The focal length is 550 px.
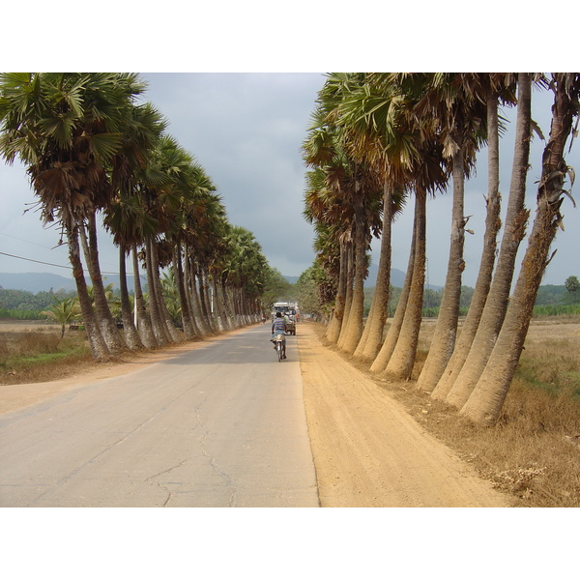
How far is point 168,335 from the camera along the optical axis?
32.0 metres

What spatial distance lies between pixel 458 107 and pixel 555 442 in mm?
7174

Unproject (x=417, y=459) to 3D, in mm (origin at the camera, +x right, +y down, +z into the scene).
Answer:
(1624, 2168, 7020)

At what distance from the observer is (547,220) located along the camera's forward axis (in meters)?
7.97

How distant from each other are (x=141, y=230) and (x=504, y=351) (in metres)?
17.9

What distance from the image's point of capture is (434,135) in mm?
12234

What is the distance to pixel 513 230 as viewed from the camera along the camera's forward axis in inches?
348

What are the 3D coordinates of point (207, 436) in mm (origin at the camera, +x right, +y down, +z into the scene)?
(-1238, 2193, 8227)

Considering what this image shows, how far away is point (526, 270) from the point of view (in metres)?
8.09

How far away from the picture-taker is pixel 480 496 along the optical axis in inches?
223

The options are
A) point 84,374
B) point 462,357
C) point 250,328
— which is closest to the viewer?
point 462,357

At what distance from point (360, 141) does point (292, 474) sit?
7856 millimetres

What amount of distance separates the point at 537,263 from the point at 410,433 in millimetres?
3194

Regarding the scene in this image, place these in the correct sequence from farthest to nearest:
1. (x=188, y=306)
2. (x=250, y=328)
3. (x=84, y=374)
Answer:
1. (x=250, y=328)
2. (x=188, y=306)
3. (x=84, y=374)

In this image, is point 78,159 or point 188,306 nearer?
point 78,159

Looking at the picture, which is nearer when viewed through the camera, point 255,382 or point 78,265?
point 255,382

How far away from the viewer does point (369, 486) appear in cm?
598

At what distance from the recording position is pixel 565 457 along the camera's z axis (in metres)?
6.38

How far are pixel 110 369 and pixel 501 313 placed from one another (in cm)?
1344

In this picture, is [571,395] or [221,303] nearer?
[571,395]

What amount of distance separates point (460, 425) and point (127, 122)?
53.2ft

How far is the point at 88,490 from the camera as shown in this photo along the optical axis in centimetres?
558

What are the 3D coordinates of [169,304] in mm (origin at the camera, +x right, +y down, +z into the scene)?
(-13344, 1661, 60906)
